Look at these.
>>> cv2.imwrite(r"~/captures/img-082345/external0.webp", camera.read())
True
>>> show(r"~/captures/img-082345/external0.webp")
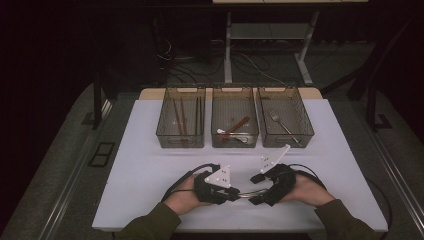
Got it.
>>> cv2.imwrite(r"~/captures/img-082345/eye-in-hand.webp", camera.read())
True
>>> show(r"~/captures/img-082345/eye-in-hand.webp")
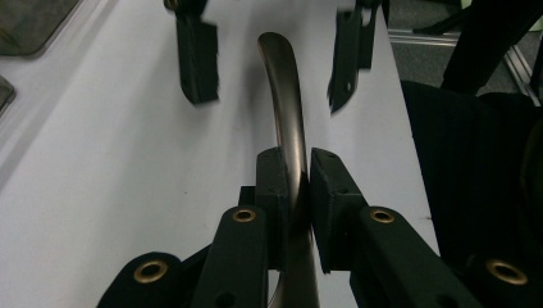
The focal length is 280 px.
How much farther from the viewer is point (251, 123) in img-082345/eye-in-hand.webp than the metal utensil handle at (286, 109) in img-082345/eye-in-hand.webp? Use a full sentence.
Relative to the metal utensil handle at (286, 109) in img-082345/eye-in-hand.webp, point (251, 123) in img-082345/eye-in-hand.webp is further back by 6.5cm.

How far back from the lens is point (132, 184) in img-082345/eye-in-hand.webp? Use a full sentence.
The range from the camera to point (132, 184) in img-082345/eye-in-hand.webp is 15.3cm.

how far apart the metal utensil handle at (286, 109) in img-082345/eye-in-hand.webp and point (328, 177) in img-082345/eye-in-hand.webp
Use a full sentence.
The metal utensil handle at (286, 109) in img-082345/eye-in-hand.webp and point (328, 177) in img-082345/eye-in-hand.webp are 4.2cm apart.

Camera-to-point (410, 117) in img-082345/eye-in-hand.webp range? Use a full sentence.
From the lens, point (410, 117) in img-082345/eye-in-hand.webp is about 28.0cm away.

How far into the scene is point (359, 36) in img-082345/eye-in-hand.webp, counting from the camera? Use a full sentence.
Point (359, 36) in img-082345/eye-in-hand.webp is at a depth of 11.3cm.

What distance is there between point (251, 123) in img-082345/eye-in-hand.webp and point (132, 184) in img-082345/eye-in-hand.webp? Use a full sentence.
From point (251, 123) in img-082345/eye-in-hand.webp to point (132, 184) in img-082345/eye-in-hand.webp it is 7.6cm.

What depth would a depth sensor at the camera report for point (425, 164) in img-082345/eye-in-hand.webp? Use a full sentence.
From where the picture was taken, point (425, 164) in img-082345/eye-in-hand.webp is about 26.1cm away.

